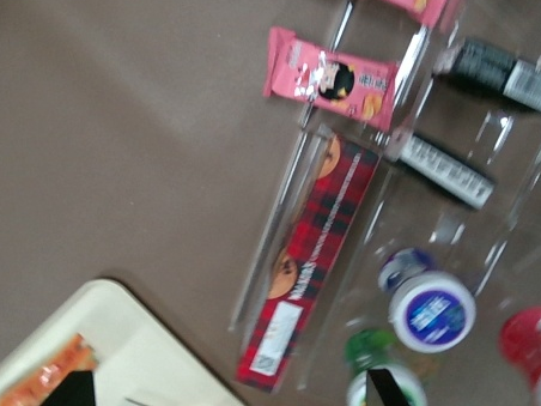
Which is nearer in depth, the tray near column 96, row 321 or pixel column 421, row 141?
Pixel column 421, row 141.
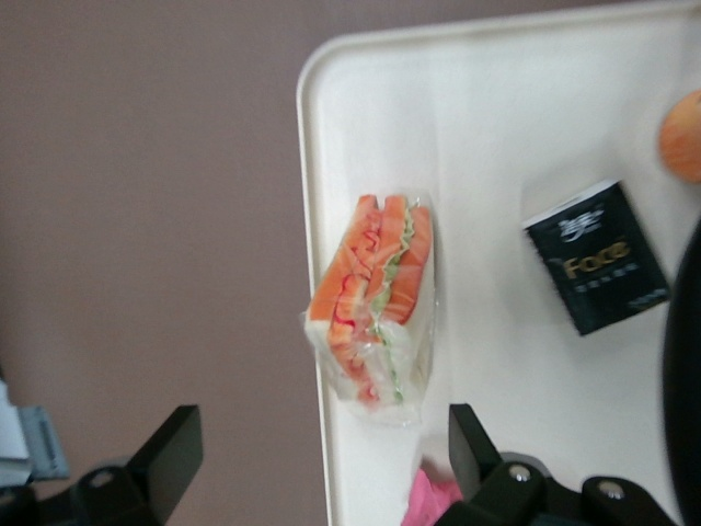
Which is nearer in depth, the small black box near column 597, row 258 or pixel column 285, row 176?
The small black box near column 597, row 258.
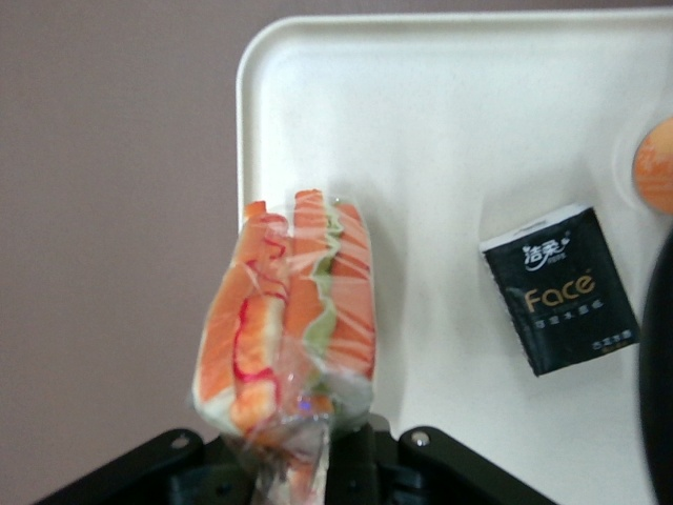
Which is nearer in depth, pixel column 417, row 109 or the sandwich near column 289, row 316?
The sandwich near column 289, row 316.
